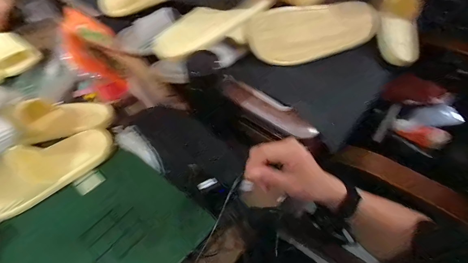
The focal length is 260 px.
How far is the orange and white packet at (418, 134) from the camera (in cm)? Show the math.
Edges: (391, 126), (449, 141)
True span ≈ 16.1 cm
Span in the image = √((449 - 391)² + (141 - 126)²) = 60 px
Distance from the camera = focal length × true span / span in the image = 260 × 16.1 / 60 = 69.8 cm
